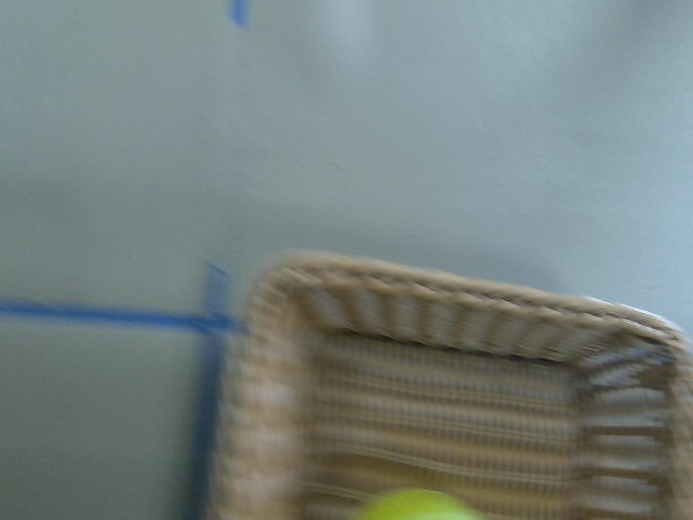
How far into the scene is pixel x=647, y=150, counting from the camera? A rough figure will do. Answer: ~42 cm.
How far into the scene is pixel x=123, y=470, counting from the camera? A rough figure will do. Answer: ~36 cm.
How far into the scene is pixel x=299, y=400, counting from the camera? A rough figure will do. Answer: ~36 cm.
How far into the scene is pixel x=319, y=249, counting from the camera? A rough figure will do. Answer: ~39 cm.
